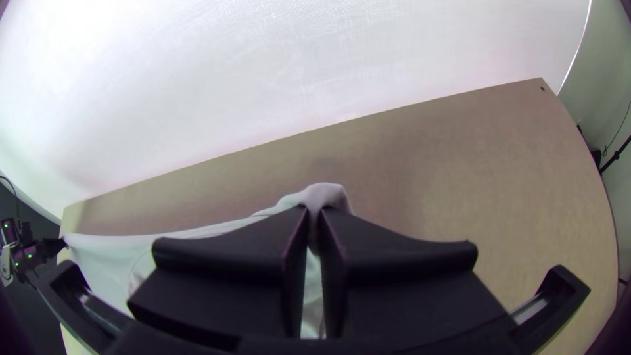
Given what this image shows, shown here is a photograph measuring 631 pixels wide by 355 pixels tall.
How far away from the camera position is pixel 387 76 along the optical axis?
8.70 inches

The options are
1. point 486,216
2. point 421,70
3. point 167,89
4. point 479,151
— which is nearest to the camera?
point 486,216

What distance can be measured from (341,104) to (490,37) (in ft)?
0.678

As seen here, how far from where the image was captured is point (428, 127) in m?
0.187

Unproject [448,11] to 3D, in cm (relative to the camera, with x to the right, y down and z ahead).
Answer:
(13.1, -13.5, 16.1)

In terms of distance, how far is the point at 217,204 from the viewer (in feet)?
0.672

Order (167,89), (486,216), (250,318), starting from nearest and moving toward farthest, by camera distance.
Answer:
(250,318)
(486,216)
(167,89)

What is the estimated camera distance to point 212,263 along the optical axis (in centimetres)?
3.6

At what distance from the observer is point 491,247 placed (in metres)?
0.118

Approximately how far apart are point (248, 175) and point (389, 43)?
0.188 meters

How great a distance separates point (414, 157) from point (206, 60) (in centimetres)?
20.3

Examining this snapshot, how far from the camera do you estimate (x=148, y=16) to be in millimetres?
128

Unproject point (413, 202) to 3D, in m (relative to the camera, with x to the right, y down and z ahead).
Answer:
(0.075, 0.040, 0.158)

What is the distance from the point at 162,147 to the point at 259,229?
0.268 m

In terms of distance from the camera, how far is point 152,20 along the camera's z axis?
0.435 ft

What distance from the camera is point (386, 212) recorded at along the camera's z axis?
160 millimetres

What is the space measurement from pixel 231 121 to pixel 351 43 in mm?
152

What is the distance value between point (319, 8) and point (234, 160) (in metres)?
0.168

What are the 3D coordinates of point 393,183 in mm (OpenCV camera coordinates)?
(62, 27, 170)

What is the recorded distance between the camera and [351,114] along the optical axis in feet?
0.753

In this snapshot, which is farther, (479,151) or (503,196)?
(479,151)

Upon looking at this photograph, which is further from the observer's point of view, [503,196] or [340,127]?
[340,127]

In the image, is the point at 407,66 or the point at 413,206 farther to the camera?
the point at 407,66
